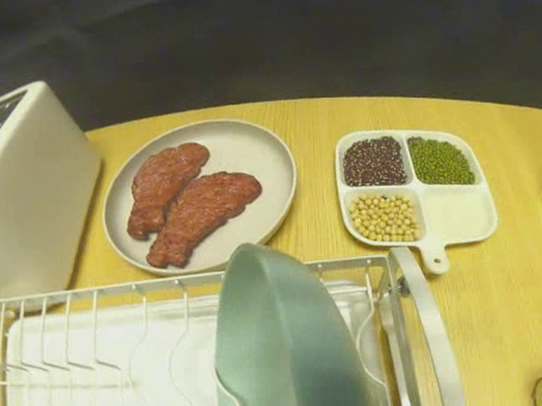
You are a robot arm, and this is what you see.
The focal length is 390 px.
Please tell me the depth of the table seen at column 537, row 294 as seen from the camera. Answer: about 295 mm
What's the depth of point column 231, row 170 in this frame? Answer: about 426 mm
What depth would a depth sensor at the camera report for point column 241, row 404? Answer: about 215 mm
